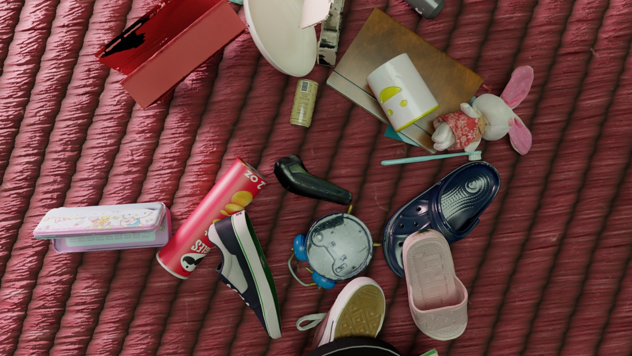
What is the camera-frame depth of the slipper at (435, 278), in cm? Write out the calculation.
Edges: (428, 229), (444, 340)
Actual size across the view ~ 18.5 cm
Apparent size = sqrt((444 - 428)**2 + (340 - 229)**2) = 112 px
Focal length ~ 450 px
Distance from the camera = focal length * actual size / apparent size = 450 * 18.5 / 112 = 74.3 cm
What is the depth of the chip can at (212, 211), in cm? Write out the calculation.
Edges: (253, 168), (167, 271)
Actual size across the view ~ 23.3 cm
Apparent size = sqrt((253 - 167)**2 + (271 - 168)**2) = 134 px
Distance from the camera = focal length * actual size / apparent size = 450 * 23.3 / 134 = 78.2 cm
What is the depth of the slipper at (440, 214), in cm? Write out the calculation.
Edges: (384, 256), (499, 175)
Actual size across the view ~ 24.1 cm
Apparent size = sqrt((499 - 384)**2 + (256 - 175)**2) = 141 px
Distance from the camera = focal length * actual size / apparent size = 450 * 24.1 / 141 = 76.9 cm
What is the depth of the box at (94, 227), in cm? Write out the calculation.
Edges: (33, 232), (170, 224)
Actual size across the view ~ 24.1 cm
Apparent size = sqrt((170 - 33)**2 + (232 - 224)**2) = 137 px
Distance from the camera = focal length * actual size / apparent size = 450 * 24.1 / 137 = 79.2 cm
